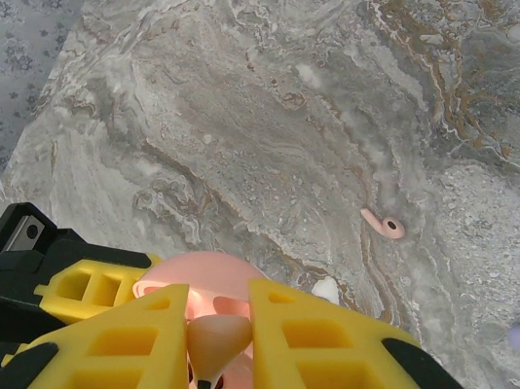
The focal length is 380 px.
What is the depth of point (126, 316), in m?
0.07
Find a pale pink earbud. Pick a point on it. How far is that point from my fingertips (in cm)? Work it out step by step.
Where the fingertips would meet: pixel (218, 299), depth ≈ 9.3 cm
Pale pink earbud: pixel (391, 229), depth ≈ 25.4 cm
Ahead = object depth - fingertip depth = 25.4 - 9.3 = 16.1 cm
Right of the fingertips ≈ 11.8 cm
Down from the fingertips ≈ 1.4 cm
Distance = √(ahead² + right² + down²) = √(16.1² + 11.8² + 1.4²) = 20.0 cm
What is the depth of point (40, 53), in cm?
64.1
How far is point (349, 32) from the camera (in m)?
0.33
